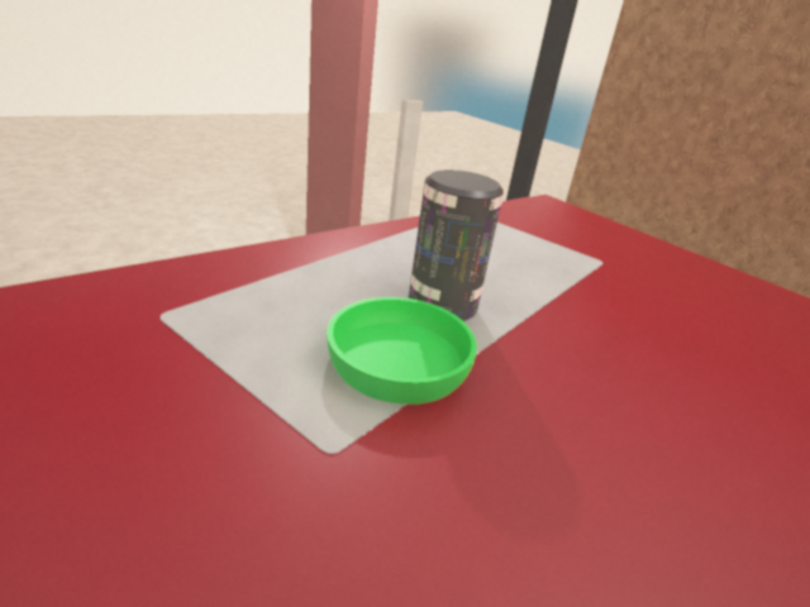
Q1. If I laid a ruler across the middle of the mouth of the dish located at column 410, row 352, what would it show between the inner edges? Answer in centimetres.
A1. 10.5

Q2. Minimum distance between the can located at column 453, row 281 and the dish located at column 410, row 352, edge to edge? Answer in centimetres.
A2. 1.0

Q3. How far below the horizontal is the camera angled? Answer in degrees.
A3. 30

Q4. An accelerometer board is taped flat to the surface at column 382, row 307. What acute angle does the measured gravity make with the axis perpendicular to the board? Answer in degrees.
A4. 84

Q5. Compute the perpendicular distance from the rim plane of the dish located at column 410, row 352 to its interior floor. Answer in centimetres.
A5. 2.1

